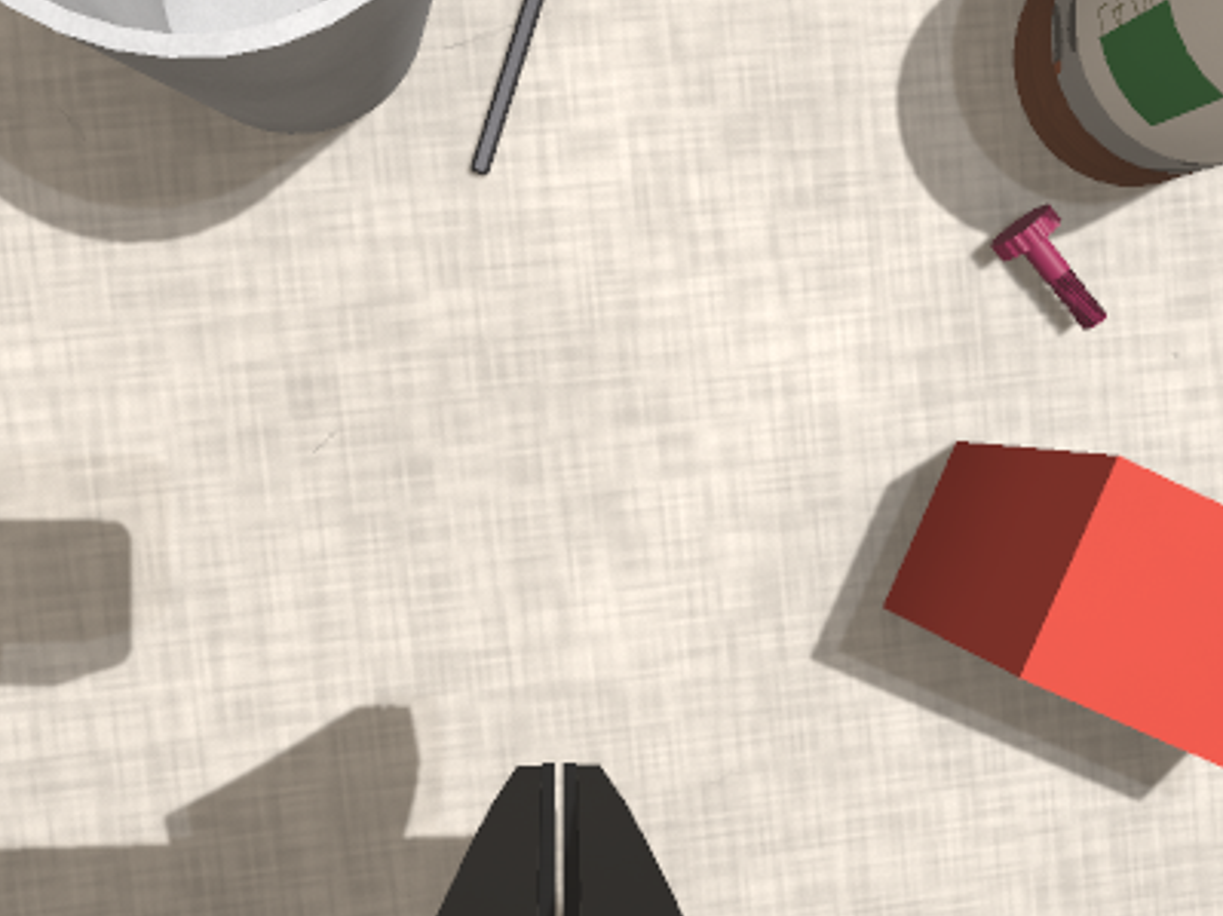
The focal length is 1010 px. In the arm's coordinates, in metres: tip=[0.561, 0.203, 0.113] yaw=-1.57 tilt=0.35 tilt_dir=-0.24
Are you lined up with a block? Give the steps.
Block: pixel (1144, 608)
Where the gripper would land: (526, 648)
Error right in the image ≈ 0.104 m
Error up in the image ≈ 0.019 m
Image right, in the arm's axes = (cos(yaw), sin(yaw)) = (cos(-1.57), sin(-1.57)) = (0.001, -1.000)
Image up, in the arm's axes = (-sin(yaw), cos(yaw)) = (1.000, 0.001)
Move = error right * image right + error up * image up = 0.104 * (0.001, -1.000) + 0.019 * (1.000, 0.001) = (0.019, -0.104) m
Goal = tip + move = (0.561, 0.203) + (0.019, -0.104) = (0.580, 0.099) m
Length of the move = sqrt(0.019^2 + (-0.104)^2) = 0.106 m
Lined up (within 0.02 m)? 0.106 >= 0.02, so no
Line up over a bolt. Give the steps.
Bolt: pixel (1049, 264)
Where the gripper would land: (526, 648)
Error right in the image ≈ 0.115 m
Error up in the image ≈ 0.084 m
Image right, in the arm's axes = (cos(yaw), sin(yaw)) = (cos(-1.57), sin(-1.57)) = (0.001, -1.000)
Image up, in the arm's axes = (-sin(yaw), cos(yaw)) = (1.000, 0.001)
Move = error right * image right + error up * image up = 0.115 * (0.001, -1.000) + 0.084 * (1.000, 0.001) = (0.084, -0.115) m
Goal = tip + move = (0.561, 0.203) + (0.084, -0.115) = (0.645, 0.088) m
Length of the move = sqrt(0.084^2 + (-0.115)^2) = 0.142 m
Lined up to begin with (within 0.02 m)? 0.142 >= 0.02, so no
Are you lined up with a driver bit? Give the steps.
Driver bit: pixel (522, 29)
Where the gripper would land: (526, 648)
Error right in the image ≈ 0.001 m
Error up in the image ≈ 0.133 m
Image right, in the arm's axes = (cos(yaw), sin(yaw)) = (cos(-1.57), sin(-1.57)) = (0.001, -1.000)
Image up, in the arm's axes = (-sin(yaw), cos(yaw)) = (1.000, 0.001)
Move = error right * image right + error up * image up = 0.001 * (0.001, -1.000) + 0.133 * (1.000, 0.001) = (0.133, -0.001) m
Goal = tip + move = (0.561, 0.203) + (0.133, -0.001) = (0.694, 0.202) m
Length of the move = sqrt(0.133^2 + (-0.001)^2) = 0.133 m
Lined up (within 0.02 m)? 0.133 >= 0.02, so no
